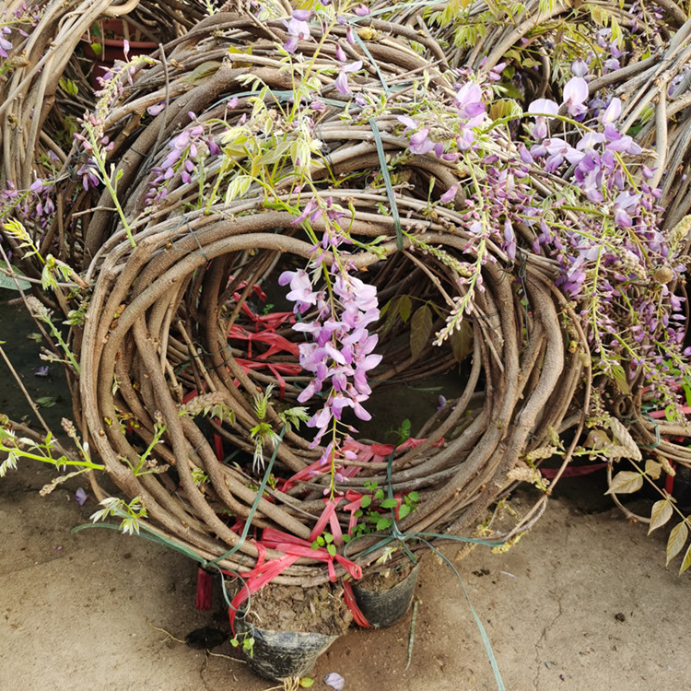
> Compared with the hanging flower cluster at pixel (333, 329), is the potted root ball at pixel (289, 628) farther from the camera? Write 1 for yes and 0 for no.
1
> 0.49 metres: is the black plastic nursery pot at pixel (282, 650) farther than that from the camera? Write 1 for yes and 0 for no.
1
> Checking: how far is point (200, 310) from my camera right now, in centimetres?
125 centimetres
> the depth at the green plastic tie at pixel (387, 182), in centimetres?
99 centimetres
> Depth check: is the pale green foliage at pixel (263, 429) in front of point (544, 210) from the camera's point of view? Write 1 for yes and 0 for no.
0
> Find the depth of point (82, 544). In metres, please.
1.39 metres
